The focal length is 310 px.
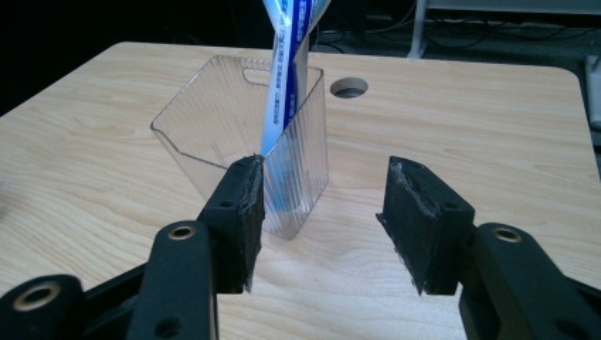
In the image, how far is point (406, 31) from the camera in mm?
1689

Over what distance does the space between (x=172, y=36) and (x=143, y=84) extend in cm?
106.9

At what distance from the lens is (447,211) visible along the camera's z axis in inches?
2.80

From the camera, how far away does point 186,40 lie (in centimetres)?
147.3

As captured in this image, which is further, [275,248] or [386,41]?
[386,41]

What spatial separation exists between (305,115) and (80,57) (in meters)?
1.121

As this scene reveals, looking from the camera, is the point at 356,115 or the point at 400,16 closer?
the point at 356,115

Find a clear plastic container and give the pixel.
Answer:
(234, 133)

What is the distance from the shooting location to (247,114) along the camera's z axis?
0.300 meters

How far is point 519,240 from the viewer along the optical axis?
65mm

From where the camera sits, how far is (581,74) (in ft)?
4.104

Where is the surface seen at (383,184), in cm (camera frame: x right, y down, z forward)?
(7.8, 1.4, 28.8)

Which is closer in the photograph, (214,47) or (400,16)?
(214,47)

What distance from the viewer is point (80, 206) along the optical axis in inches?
13.31

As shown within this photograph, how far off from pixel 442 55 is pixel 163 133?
1.591m

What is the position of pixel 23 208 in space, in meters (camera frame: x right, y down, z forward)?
(-0.318, 0.045, 0.352)

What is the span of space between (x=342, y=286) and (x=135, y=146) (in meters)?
0.315

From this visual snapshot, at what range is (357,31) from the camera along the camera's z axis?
1621 mm
